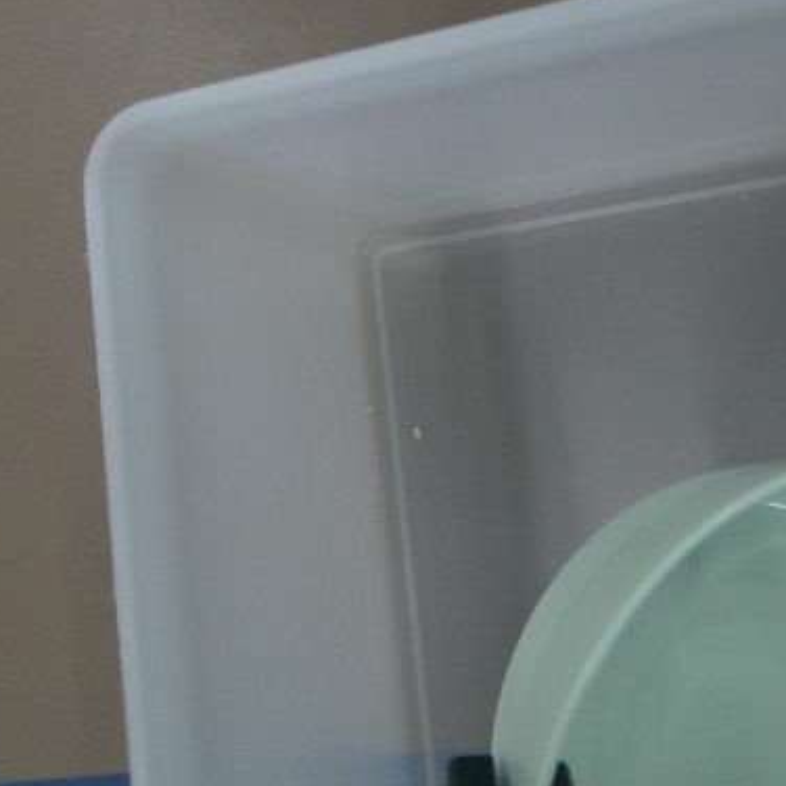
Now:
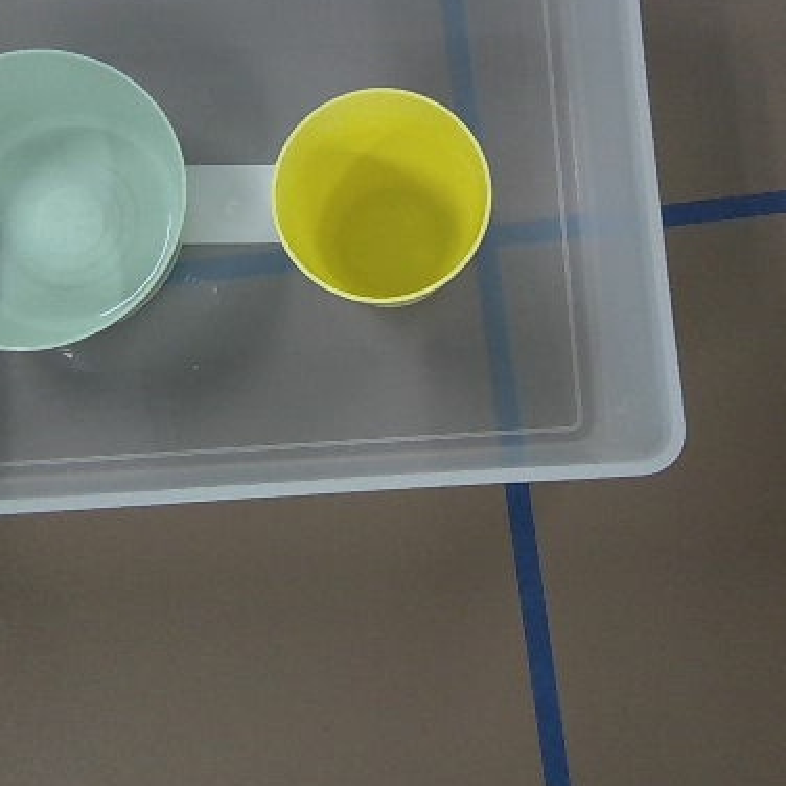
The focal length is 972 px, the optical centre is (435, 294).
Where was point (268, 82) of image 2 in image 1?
out of view
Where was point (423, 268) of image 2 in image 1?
out of view
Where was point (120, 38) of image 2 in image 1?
[744, 278]
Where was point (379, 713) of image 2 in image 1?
out of view
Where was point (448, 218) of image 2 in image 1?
out of view
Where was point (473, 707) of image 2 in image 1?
out of view
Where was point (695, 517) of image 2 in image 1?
out of view
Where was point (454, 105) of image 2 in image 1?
out of view
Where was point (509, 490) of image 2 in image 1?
out of view
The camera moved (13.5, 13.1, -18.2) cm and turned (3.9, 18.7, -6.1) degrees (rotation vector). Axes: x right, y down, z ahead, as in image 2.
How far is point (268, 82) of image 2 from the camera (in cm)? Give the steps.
In image 1: out of view, so can't triangulate
Depth: about 43.2 cm
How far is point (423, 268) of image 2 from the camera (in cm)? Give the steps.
In image 1: out of view, so can't triangulate
Depth: about 41.4 cm
